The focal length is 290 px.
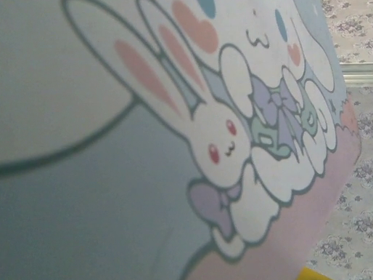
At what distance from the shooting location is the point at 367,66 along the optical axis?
0.672 meters

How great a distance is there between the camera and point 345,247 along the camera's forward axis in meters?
0.572

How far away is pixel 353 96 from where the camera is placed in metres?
0.687

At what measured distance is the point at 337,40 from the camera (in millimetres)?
626

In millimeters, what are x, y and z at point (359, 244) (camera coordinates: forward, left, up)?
(567, -357, -214)

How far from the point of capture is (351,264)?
55.8 centimetres

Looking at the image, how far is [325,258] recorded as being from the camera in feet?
1.887

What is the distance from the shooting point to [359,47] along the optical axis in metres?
0.632

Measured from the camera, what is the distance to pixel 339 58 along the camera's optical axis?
0.676m

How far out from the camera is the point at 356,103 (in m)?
0.679
